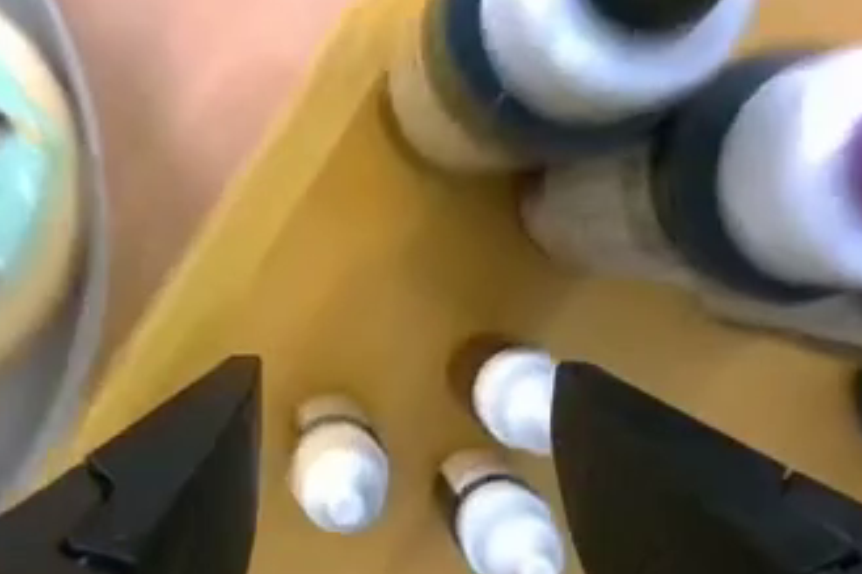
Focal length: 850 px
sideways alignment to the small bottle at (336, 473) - 1.2 centimetres left.
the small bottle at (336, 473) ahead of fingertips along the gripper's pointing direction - 2.5 centimetres.
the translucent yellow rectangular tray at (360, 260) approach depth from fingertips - 7.6 centimetres.
